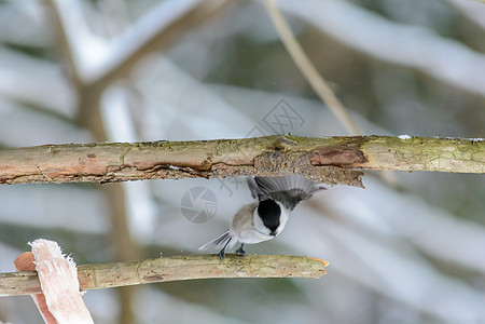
What's the camera's distance to the small bird at (264, 212)?
Answer: 533 mm.
